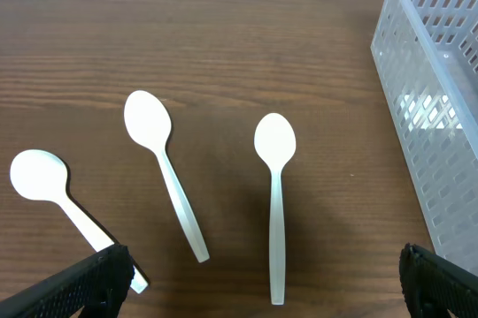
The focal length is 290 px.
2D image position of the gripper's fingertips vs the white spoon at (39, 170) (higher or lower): lower
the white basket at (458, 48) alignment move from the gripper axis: 23.2 centimetres right / 4.3 centimetres up
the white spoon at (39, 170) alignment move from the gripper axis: 18.3 centimetres left / 3.9 centimetres down
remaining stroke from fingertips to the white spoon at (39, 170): 13.5 centimetres
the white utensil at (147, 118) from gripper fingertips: 20.9 centimetres
